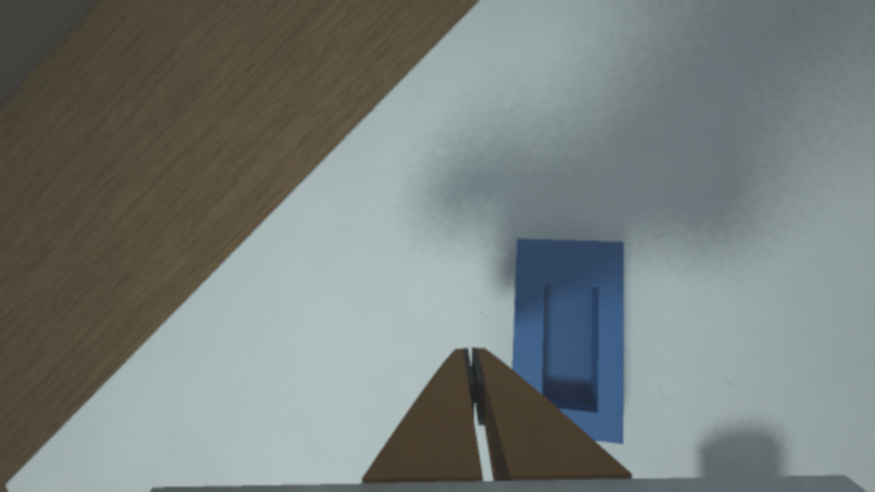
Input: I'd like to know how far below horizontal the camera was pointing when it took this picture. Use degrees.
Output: 78°.
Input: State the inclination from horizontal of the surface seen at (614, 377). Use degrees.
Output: 0°.
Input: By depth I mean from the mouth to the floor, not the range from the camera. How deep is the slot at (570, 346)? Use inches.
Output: 0.6 inches.
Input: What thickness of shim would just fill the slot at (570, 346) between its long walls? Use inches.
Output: 0.9 inches.
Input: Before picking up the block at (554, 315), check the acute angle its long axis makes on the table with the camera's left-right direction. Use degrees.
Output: 87°.
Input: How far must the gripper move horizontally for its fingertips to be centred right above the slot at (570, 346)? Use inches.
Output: 1.6 inches.
